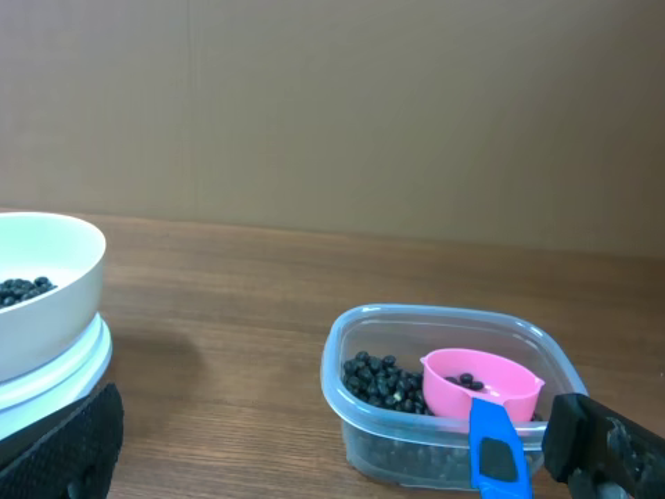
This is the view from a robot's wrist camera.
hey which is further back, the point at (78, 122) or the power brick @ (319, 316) not in this picture
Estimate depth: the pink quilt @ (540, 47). no pink quilt in this image
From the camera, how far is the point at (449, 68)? 53.8 cm
